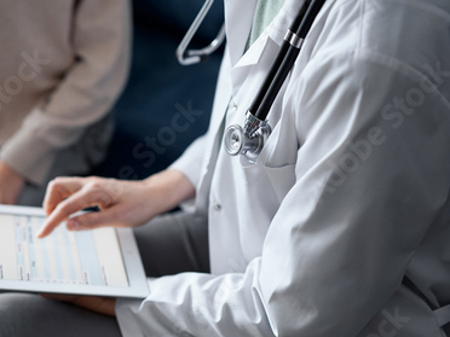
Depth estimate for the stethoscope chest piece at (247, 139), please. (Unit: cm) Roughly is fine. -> Roughly 100 centimetres
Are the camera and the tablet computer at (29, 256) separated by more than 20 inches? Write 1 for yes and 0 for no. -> 1
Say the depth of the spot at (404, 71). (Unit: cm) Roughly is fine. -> Roughly 91 centimetres
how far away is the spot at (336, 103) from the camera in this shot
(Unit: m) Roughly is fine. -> Roughly 0.92 metres
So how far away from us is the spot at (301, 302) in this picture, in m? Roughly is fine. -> Roughly 0.97 metres
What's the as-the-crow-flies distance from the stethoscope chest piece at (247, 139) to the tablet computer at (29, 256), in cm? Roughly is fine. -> Roughly 29 centimetres
